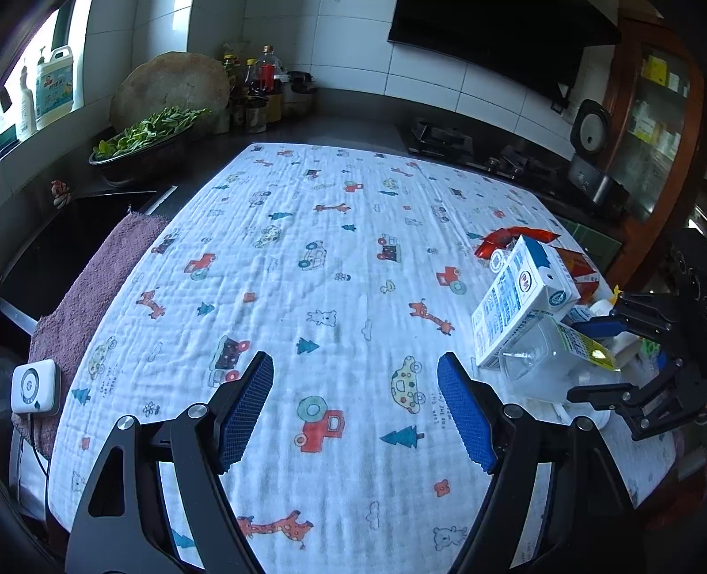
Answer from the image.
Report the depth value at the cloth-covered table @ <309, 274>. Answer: Around 0.278 metres.
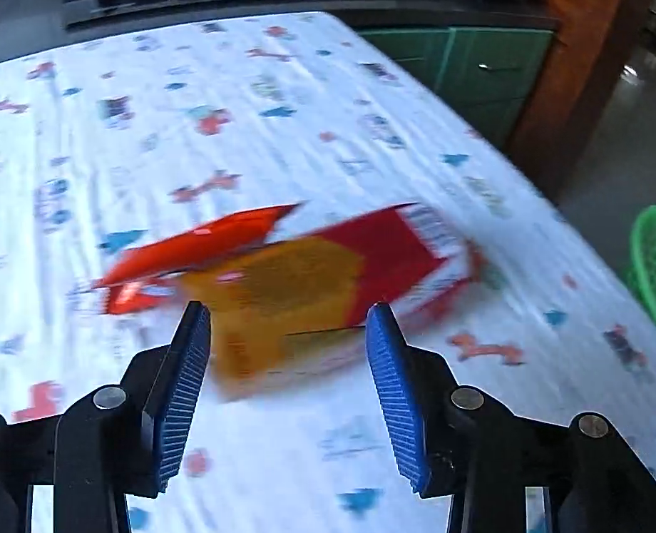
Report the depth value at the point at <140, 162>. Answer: Around 0.308 metres.
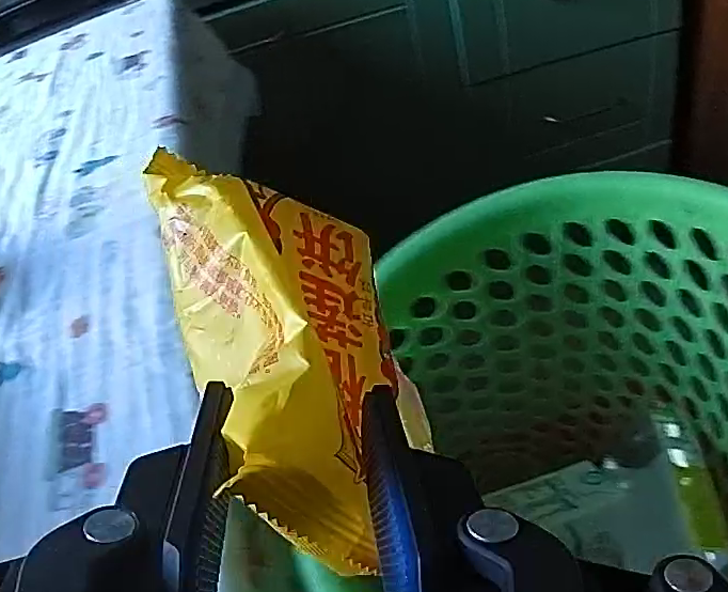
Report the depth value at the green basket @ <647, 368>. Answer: Around 0.375 metres.
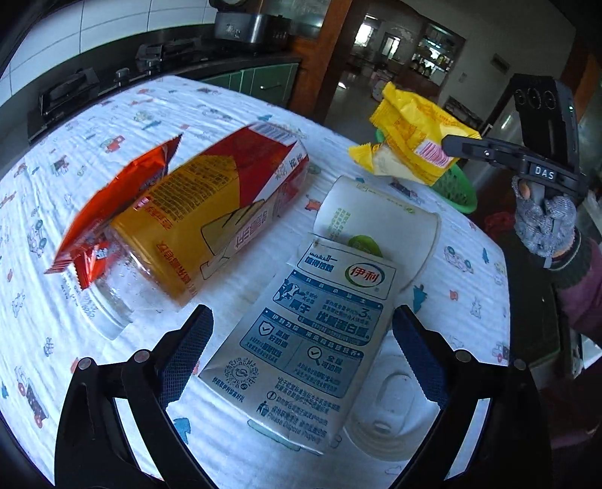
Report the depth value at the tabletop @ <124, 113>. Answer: Around 0.244 metres.
